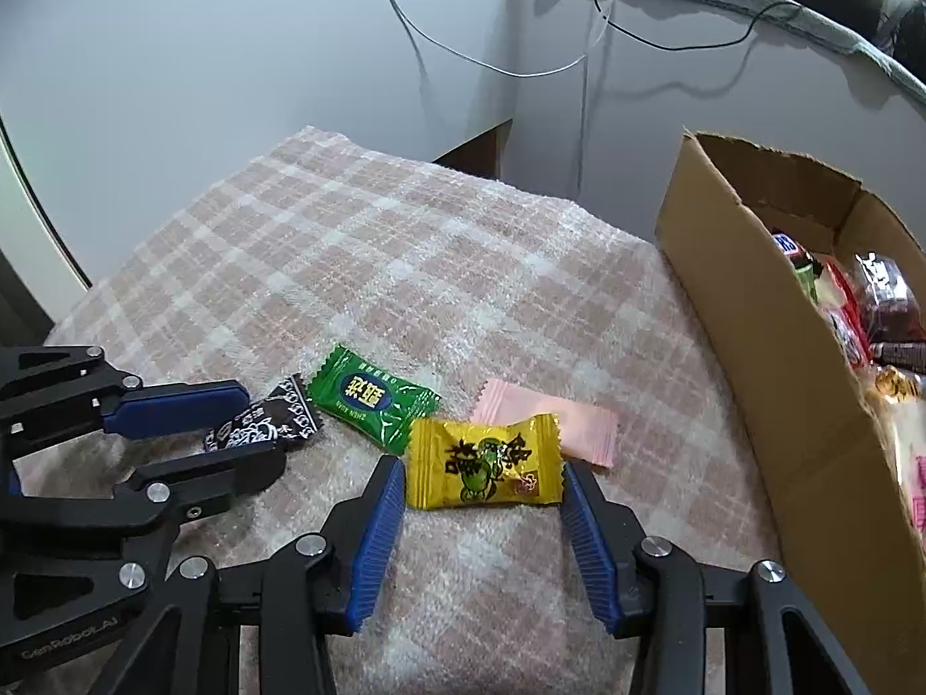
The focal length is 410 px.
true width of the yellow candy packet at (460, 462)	2.4 cm
